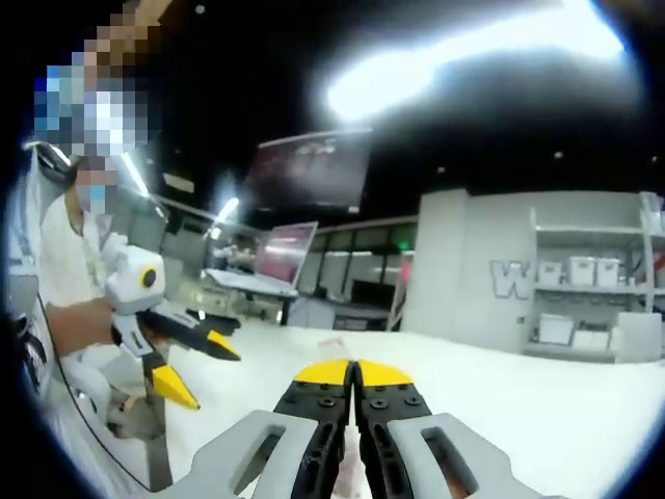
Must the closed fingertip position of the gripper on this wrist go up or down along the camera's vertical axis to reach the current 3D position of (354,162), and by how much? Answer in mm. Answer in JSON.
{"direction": "up", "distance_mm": 391}

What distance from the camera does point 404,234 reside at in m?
3.929

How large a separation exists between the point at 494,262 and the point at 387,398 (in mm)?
3021

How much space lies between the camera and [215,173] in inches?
131.28

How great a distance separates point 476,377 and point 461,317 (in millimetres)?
2402

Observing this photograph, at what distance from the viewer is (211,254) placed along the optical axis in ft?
13.127

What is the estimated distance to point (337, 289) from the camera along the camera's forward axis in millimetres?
4664

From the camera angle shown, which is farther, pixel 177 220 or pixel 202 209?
pixel 202 209

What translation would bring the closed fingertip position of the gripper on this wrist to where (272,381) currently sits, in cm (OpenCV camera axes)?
(-13.2, 14.6, 17.7)

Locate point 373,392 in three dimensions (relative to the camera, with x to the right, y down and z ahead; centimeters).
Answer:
(1.0, 5.2, 7.3)

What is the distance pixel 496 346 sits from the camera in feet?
6.802

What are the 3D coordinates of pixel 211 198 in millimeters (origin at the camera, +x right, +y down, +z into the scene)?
(-2956, -1311, 4032)

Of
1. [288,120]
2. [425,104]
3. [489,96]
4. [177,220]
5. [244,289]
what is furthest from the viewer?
[177,220]

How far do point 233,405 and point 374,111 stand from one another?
269.5 cm

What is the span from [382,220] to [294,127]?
2.590 metres

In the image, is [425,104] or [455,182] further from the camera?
[455,182]

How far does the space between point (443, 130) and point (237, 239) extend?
429.1 centimetres

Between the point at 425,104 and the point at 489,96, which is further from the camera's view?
the point at 425,104

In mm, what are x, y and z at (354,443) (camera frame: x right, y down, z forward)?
(9, 210, 184)

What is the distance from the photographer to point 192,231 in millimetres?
3786

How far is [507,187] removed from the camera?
2.406m

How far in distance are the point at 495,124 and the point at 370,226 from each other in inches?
125.05

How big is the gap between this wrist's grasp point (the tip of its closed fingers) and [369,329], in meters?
2.693

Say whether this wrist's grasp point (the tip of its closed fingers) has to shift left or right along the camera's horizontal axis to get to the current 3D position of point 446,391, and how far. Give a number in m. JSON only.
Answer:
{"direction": "right", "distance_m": 0.199}

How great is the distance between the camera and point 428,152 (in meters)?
2.451

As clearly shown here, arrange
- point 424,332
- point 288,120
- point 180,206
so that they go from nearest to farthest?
point 288,120 → point 424,332 → point 180,206

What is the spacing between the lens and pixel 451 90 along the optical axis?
5.066 feet
